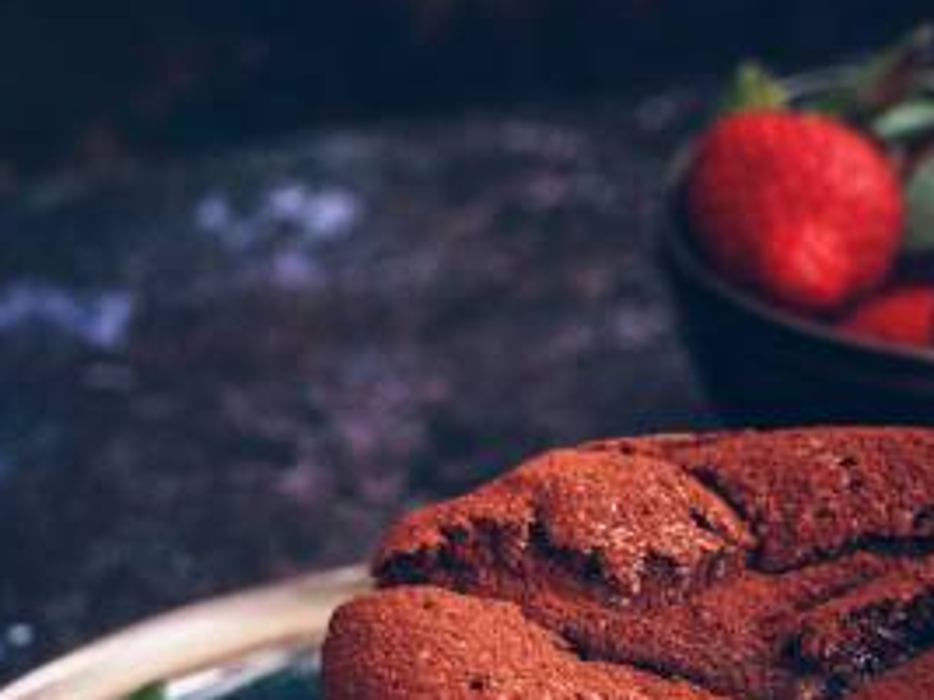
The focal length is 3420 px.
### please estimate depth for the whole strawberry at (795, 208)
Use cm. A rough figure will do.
Around 48 centimeters.

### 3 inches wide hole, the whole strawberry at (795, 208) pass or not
Yes

